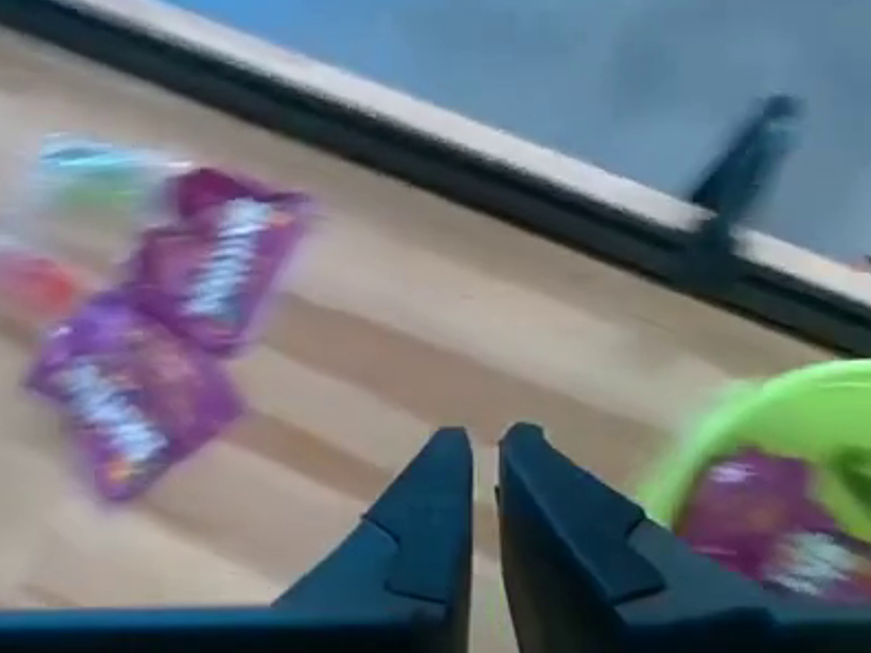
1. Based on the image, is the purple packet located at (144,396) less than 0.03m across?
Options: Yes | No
No
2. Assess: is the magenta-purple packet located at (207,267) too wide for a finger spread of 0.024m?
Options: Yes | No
Yes
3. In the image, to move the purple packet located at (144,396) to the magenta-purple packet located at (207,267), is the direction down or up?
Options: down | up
up
